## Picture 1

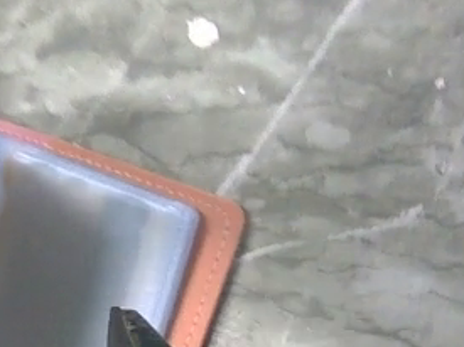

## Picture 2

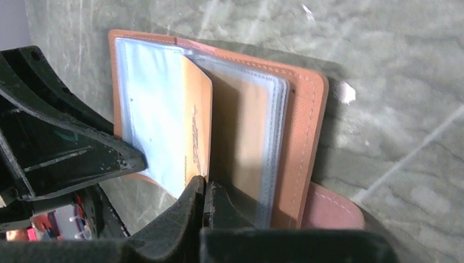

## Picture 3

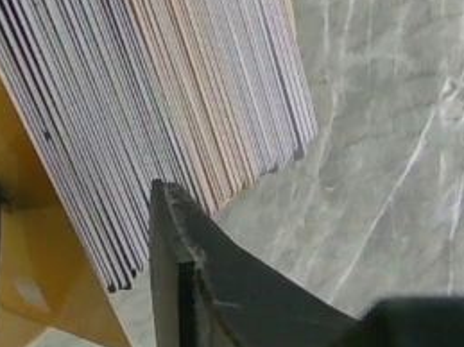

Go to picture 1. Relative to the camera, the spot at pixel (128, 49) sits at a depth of 195 millimeters.
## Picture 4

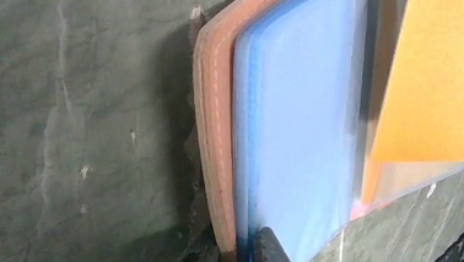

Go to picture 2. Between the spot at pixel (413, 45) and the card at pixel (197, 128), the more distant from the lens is the card at pixel (197, 128).
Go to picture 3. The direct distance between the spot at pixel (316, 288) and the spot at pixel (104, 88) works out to 195 millimeters.
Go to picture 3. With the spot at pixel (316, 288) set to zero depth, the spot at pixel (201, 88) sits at -156 millimeters.
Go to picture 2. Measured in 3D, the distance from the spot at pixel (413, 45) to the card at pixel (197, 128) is 96 millimeters.
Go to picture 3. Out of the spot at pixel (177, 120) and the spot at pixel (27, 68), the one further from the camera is the spot at pixel (177, 120).
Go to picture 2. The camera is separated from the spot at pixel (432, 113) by 87 millimeters.
